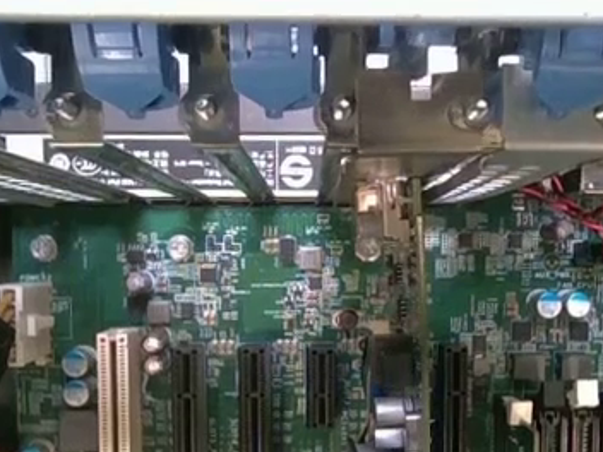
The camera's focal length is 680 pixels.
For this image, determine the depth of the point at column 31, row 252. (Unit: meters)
The depth is 0.213 m.
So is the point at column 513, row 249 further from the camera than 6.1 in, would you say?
yes
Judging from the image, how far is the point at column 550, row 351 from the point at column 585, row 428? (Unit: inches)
roughly 1.0 in
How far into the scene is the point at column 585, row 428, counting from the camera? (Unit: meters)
Roughly 0.202 m from the viewpoint.
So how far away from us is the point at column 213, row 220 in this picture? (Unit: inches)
It's about 8.4 in away.
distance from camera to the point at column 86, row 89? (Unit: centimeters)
Looks like 9.3 cm.
